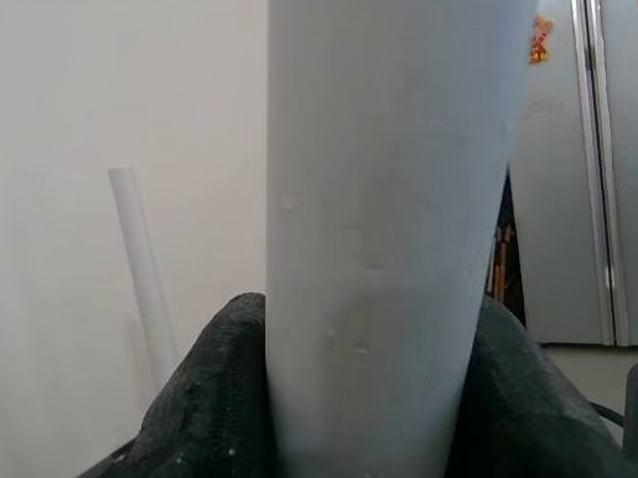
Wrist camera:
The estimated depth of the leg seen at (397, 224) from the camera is 5.6 cm.
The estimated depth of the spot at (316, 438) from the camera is 6.5 cm.
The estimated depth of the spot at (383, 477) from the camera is 6.6 cm.
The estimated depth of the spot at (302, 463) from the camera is 6.8 cm.
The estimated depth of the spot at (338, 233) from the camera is 5.7 cm.
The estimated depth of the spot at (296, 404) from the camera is 6.5 cm.
